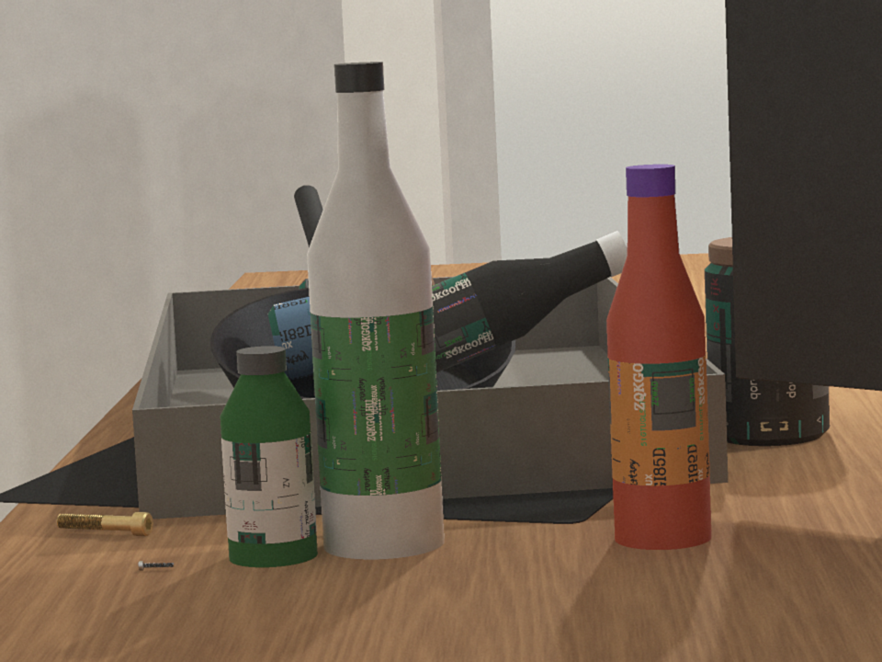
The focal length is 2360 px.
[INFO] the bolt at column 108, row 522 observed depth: 5.1 feet.
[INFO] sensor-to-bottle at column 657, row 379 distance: 4.7 feet.
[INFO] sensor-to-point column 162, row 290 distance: 17.8 feet.
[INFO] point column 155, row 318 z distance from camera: 17.7 feet.
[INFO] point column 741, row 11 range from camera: 5.0 feet.
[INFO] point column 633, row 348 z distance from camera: 4.7 feet.
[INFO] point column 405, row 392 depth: 4.7 feet.
